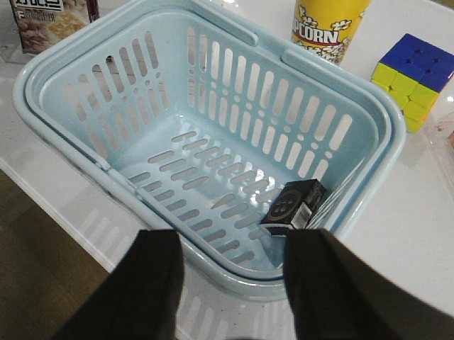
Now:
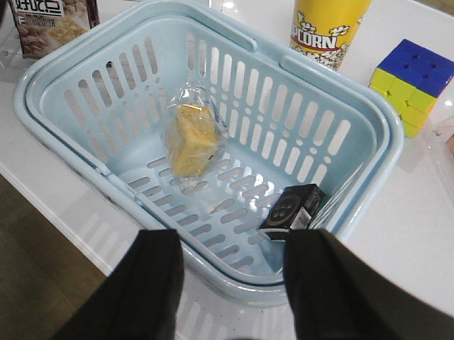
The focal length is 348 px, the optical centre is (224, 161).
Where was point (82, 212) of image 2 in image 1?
[83, 207]
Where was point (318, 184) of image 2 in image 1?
[319, 179]
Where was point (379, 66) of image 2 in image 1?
[381, 61]
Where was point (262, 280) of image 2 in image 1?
[263, 274]
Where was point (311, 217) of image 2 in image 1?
[312, 213]
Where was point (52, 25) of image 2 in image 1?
[51, 19]
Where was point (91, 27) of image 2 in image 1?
[91, 21]
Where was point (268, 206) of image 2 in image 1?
[269, 201]
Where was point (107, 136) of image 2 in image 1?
[107, 131]
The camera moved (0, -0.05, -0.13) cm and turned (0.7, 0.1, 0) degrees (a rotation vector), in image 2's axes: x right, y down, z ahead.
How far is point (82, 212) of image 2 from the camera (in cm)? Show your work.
In image 1: (83, 207)
Lens distortion: small
With the camera's turn undone = (83, 207) rotated by (-0.7, -0.1, 0) degrees = (82, 211)
Disparity in y = 211 - 212 = -1 px, too small to triangulate
Depth: about 45.6 cm
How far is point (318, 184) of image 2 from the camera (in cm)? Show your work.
In image 1: (319, 179)
Lens distortion: small
With the camera's turn undone = (319, 179) rotated by (-0.7, -0.1, 0) degrees = (318, 183)
Disparity in y = 183 - 184 = -1 px, too small to triangulate
Depth: about 43.1 cm
